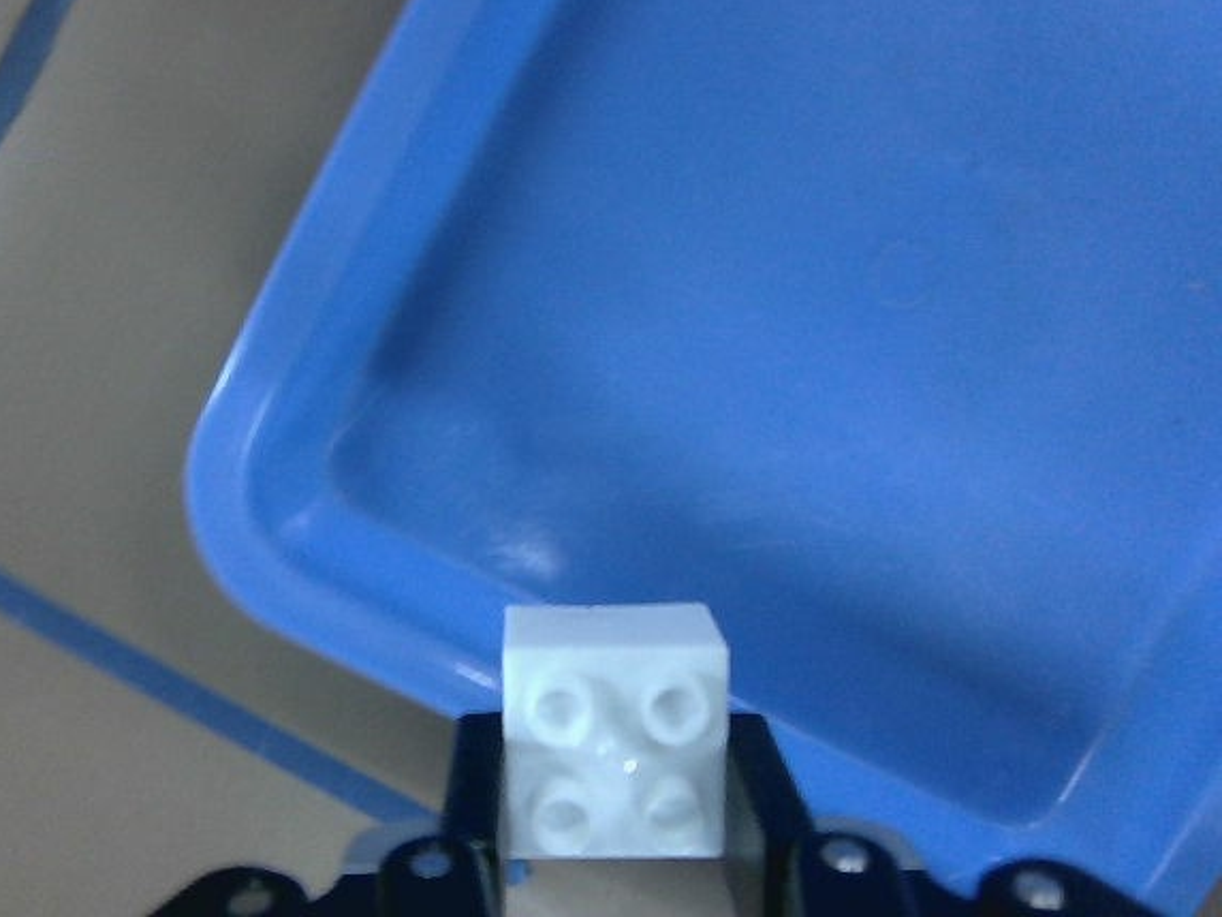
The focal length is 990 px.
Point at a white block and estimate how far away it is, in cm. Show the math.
Position in the image: (616, 691)
Edges: (614, 608), (617, 856)
Size in the image = √((617 − 614)² + (856 − 608)²) = 248 px
True size ≈ 3.5 cm
Depth = focal length × true size / size in the image = 990 × 3.5 / 248 = 14.0 cm
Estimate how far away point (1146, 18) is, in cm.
22.7
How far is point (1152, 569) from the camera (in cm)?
24.4
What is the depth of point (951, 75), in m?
0.229
